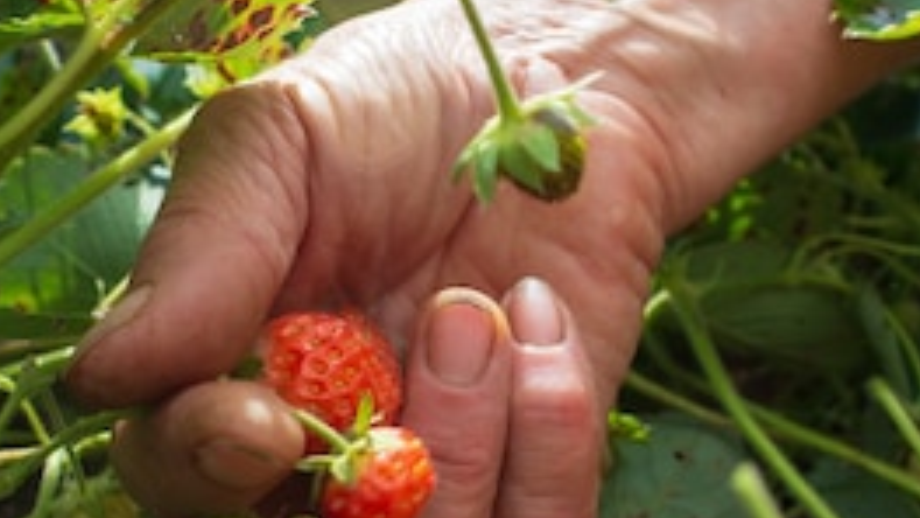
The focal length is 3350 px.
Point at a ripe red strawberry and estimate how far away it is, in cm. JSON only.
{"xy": [334, 365], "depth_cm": 51.6}
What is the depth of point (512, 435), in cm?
54.2
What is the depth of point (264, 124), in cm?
52.2
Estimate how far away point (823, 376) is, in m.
0.65
